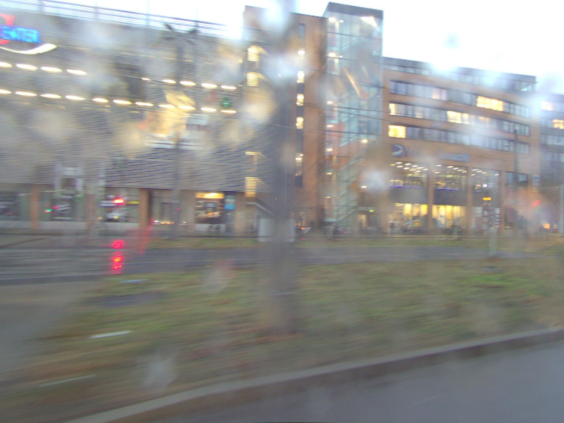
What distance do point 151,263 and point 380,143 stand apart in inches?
1795

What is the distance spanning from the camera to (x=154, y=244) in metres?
16.7

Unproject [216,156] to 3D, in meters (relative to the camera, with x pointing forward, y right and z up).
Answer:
(40.74, -7.59, 6.16)

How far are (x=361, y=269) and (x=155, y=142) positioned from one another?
35.2 m

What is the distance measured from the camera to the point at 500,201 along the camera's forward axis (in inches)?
2249

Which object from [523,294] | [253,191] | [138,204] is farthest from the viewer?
[253,191]

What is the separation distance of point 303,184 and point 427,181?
19705 mm

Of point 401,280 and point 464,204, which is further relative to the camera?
point 464,204

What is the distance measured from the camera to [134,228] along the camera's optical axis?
39.6 meters

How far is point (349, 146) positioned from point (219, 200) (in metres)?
18.6

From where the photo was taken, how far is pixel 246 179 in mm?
44860

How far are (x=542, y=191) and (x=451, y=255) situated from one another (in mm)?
24893

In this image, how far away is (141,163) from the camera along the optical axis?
39.6m

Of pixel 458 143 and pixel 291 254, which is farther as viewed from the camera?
pixel 458 143

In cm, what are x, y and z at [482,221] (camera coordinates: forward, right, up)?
(5603, 3316, -152)

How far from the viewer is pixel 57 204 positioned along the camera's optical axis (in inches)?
1514

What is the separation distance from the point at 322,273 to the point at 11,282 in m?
6.60

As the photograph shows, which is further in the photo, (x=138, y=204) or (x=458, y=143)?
(x=458, y=143)

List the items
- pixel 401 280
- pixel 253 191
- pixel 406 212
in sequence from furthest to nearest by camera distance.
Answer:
pixel 406 212 → pixel 253 191 → pixel 401 280

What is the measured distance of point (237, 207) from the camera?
41673mm

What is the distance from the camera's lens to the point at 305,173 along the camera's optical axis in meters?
48.7

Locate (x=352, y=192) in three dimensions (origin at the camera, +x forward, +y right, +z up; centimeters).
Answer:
(4784, 982, 254)

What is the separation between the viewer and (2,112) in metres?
37.2
